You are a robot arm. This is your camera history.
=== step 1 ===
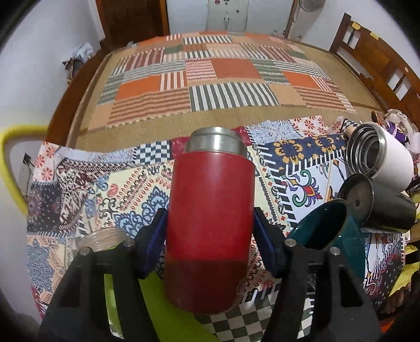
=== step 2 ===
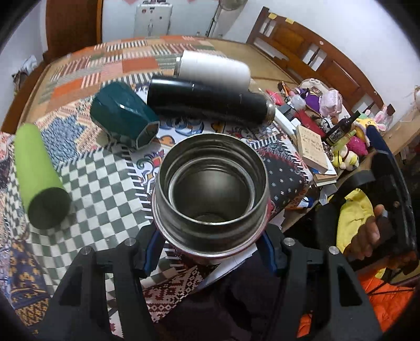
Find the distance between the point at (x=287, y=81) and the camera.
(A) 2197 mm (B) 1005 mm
(B)

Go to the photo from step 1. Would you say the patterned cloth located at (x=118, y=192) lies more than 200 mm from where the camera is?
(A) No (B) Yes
(A)

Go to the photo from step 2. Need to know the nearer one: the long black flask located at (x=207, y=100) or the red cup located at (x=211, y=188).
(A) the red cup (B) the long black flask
(A)

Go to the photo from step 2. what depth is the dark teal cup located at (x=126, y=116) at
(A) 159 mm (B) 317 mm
(A)

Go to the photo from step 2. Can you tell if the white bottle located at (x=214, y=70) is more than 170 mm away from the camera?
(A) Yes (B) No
(A)

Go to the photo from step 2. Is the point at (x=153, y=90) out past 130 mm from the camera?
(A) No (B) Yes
(B)

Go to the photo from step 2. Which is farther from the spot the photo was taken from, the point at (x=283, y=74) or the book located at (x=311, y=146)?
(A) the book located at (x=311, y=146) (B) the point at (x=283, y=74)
(B)

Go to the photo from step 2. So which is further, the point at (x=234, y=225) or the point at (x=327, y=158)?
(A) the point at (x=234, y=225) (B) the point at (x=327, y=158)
(B)

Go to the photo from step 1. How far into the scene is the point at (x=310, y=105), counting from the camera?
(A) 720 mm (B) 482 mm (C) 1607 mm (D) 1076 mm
(B)

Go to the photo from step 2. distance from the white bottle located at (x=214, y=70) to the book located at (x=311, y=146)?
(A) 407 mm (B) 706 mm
(A)

